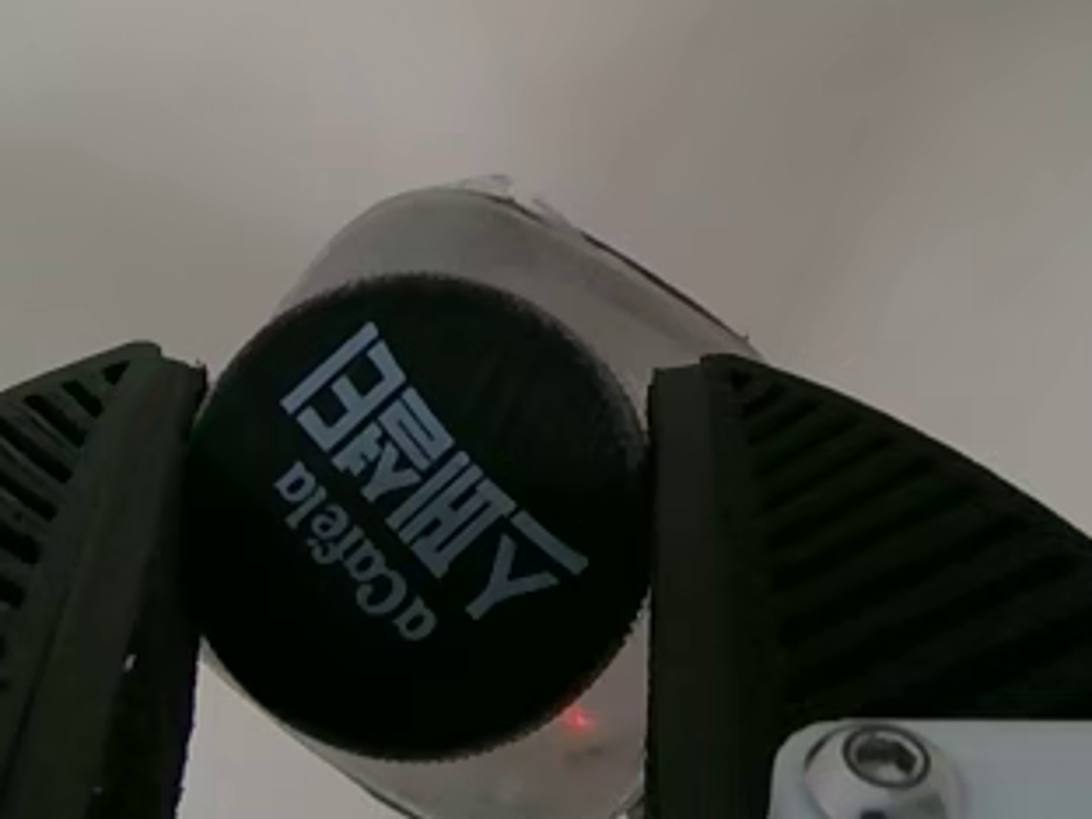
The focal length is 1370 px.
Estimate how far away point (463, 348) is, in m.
0.11
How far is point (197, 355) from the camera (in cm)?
30.4
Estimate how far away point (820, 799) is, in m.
0.07
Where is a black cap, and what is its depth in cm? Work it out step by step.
Location: (421, 467)
Edge pixels: (414, 278), (414, 757)
Size in the image = 757 − 278 = 479 px
True size ≈ 3.9 cm
Distance from the camera = focal length × true size / size in the image = 1370 × 3.9 / 479 = 11.2 cm
